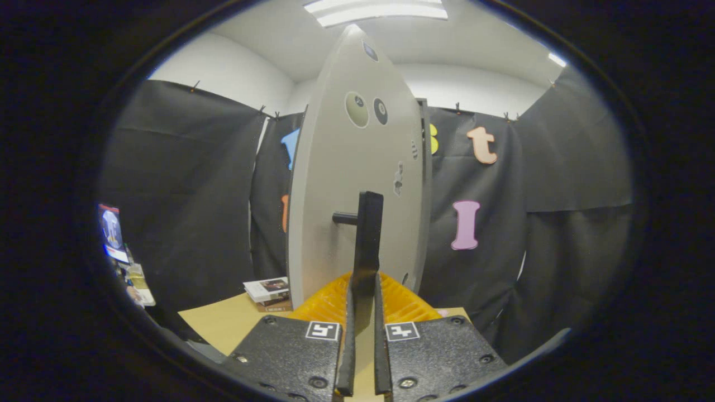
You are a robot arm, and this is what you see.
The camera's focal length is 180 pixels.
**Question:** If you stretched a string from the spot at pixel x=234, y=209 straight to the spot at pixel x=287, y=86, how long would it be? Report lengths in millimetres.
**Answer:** My estimate is 1832mm.

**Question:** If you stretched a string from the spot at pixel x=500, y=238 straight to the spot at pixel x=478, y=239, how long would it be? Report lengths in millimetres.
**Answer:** My estimate is 147mm.

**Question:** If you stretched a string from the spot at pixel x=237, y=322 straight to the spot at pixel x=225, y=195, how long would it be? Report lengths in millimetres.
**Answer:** My estimate is 875mm.

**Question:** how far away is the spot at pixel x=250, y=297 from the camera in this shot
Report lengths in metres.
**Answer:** Roughly 0.701m.

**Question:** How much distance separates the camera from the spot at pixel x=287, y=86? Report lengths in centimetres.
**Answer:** Close to 161.1cm.

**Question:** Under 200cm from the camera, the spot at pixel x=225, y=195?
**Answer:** Yes

